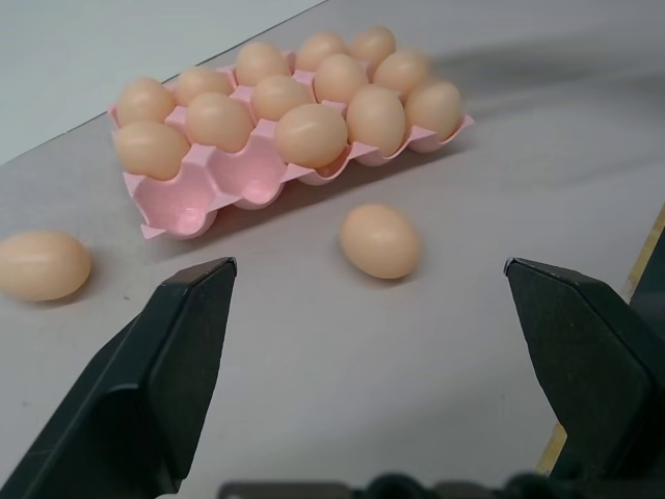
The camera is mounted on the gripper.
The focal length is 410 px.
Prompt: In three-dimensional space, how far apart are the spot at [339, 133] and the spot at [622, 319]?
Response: Around 7.9 inches.

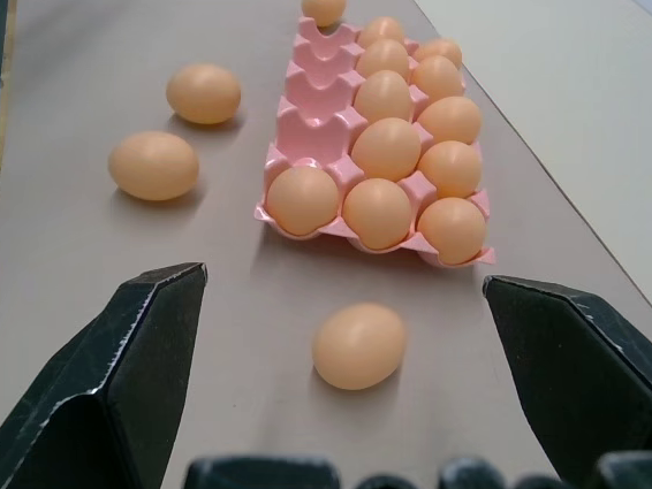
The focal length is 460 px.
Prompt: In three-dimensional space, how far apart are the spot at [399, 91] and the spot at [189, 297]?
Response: Around 10.0 inches.

